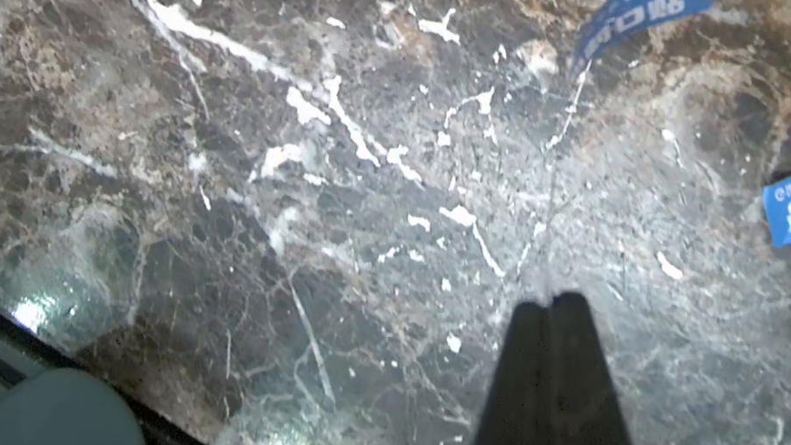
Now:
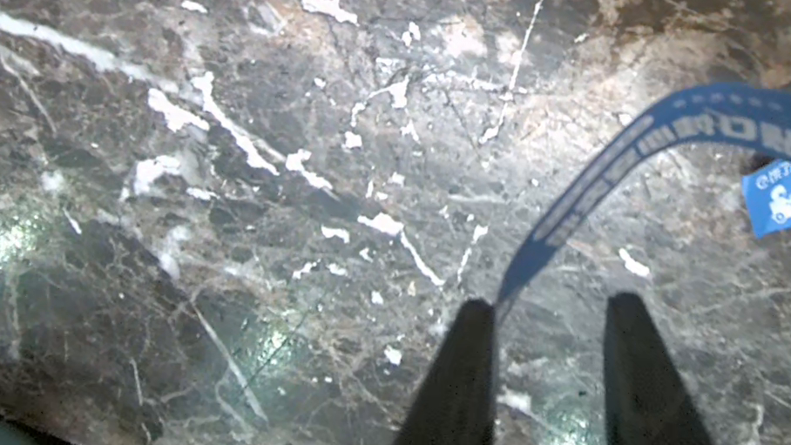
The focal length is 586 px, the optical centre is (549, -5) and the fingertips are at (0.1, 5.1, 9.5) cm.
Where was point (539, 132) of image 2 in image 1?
[595, 141]
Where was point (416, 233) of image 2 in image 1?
[486, 226]
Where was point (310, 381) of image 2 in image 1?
[378, 364]
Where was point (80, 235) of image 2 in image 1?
[209, 211]
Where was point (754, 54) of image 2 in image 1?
[773, 84]
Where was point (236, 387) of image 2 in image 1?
[313, 365]
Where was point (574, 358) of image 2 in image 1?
[613, 357]
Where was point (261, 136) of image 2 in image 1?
[371, 131]
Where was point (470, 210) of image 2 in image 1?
[533, 207]
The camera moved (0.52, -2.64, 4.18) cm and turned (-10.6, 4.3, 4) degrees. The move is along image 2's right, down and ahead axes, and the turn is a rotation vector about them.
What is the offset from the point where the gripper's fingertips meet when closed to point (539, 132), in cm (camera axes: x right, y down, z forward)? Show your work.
Same point in image 1: (595, 141)
Lens distortion: small
With the camera's turn undone = (595, 141) rotated by (10.6, -4.3, -4) degrees = (556, 28)
Parallax in y = 28 - 132 = -104 px
Pixels from centre = 28 - (-5) = 33 px
Depth = (focal length * move down - pixels from centre * move ahead) / parallax = (586 * (-2.64) - 33 * 4.18) / (-104) = (-1547.04 - 137.94) / (-104) = -1684.98 / (-104) = 16.2 cm
Right of the camera ≈ -0.3 cm
Down from the camera ≈ 3.5 cm
From the fingertips = (right, down, depth) - fingertips = (-0.3, 3.5, 16.2) - (0.1, 5.1, 9.5) = (-0.4, -1.6, 6.7) cm
Between the fingers? no
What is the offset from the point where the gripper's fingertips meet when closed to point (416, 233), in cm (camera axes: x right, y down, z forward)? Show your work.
Same point in image 1: (486, 226)
Lens distortion: small
With the camera's turn undone = (486, 226) rotated by (10.6, -4.3, -4) degrees = (458, 115)
Parallax in y = 115 - 233 = -118 px
Pixels from centre = 115 - (-5) = 120 px
Depth = (focal length * move down - pixels from centre * move ahead) / parallax = (586 * (-2.64) - 120 * 4.18) / (-118) = (-1547.04 - 501.6) / (-118) = -2048.64 / (-118) = 17.4 cm
Right of the camera ≈ -3.9 cm
Down from the camera ≈ 6.6 cm
From the fingertips = (right, down, depth) - fingertips = (-3.9, 6.6, 17.4) - (0.1, 5.1, 9.5) = (-4.0, 1.5, 7.9) cm
Between the fingers? no
